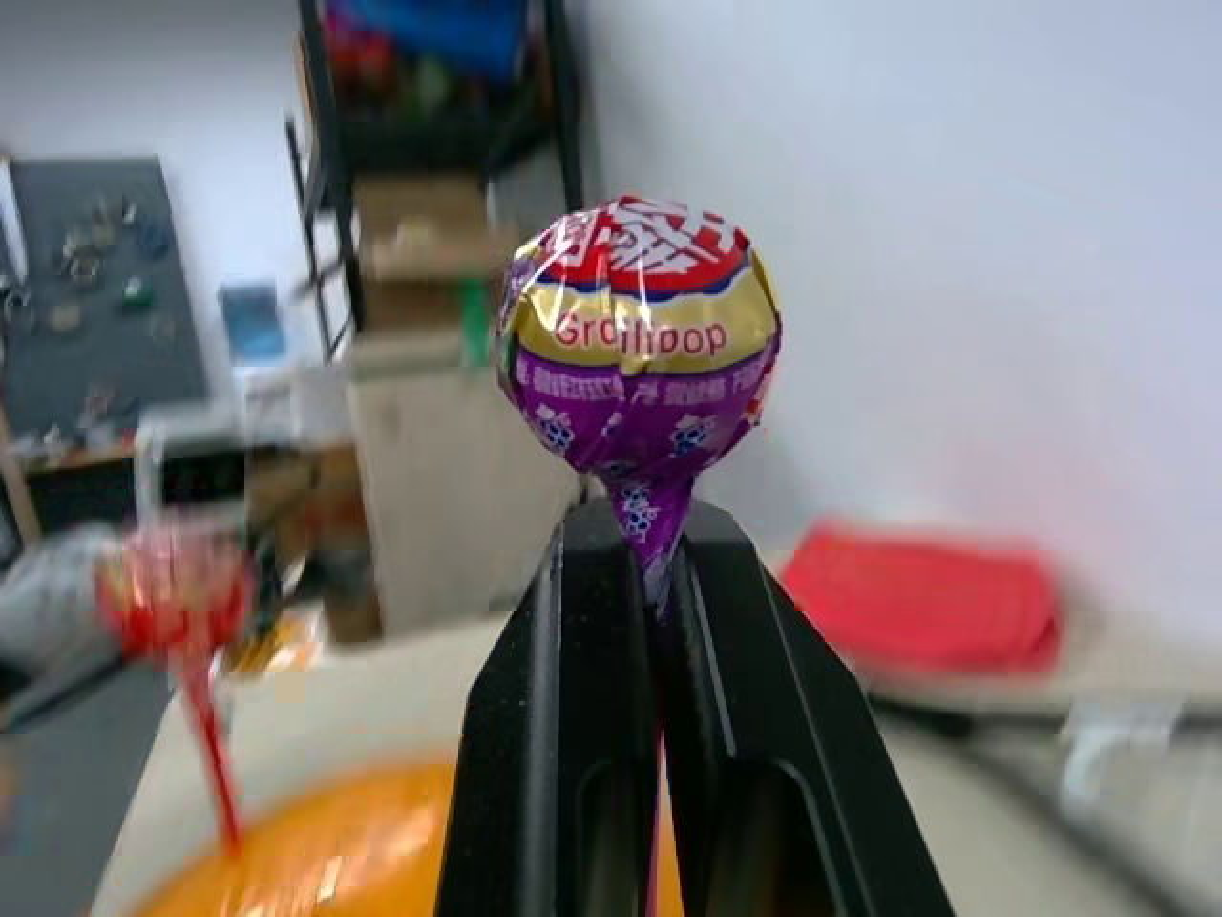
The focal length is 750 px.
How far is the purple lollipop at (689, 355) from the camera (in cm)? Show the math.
True size ≈ 2.9 cm
Endpoints: (555, 451), (773, 297)
Size in pixels = √((773 - 555)² + (451 - 297)²) = 267 px
Distance = focal length × true size / size in pixels = 750 × 2.9 / 267 = 8.1 cm
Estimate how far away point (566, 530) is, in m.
0.081
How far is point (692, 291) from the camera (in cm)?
7.7
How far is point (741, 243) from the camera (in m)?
0.083
